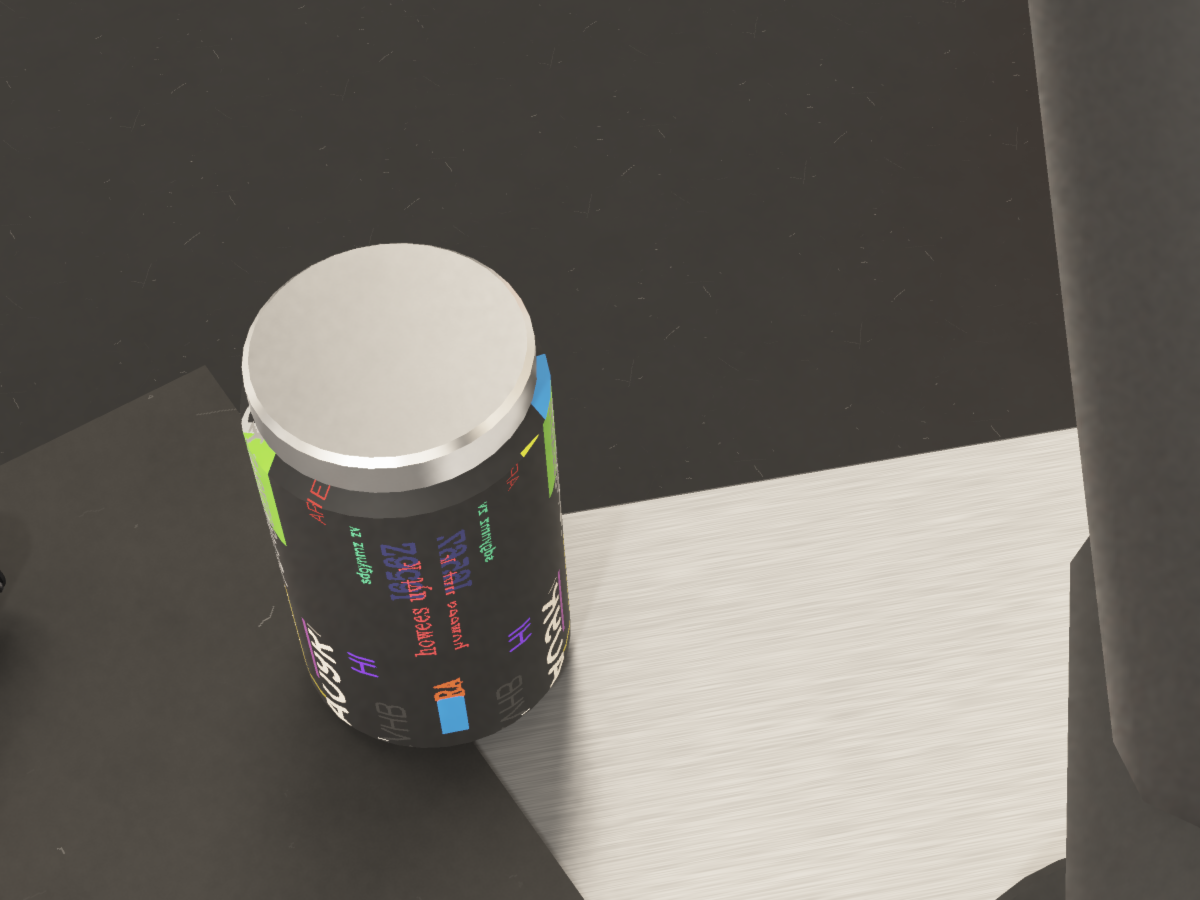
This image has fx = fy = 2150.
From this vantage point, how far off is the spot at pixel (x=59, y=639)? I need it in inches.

28.4

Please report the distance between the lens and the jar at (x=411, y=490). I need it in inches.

23.0

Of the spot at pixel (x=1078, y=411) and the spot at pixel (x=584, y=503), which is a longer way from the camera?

spot at pixel (x=584, y=503)

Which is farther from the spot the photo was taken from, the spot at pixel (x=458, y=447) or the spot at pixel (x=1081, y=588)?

spot at pixel (x=458, y=447)

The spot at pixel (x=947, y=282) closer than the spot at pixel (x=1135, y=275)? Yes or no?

No.

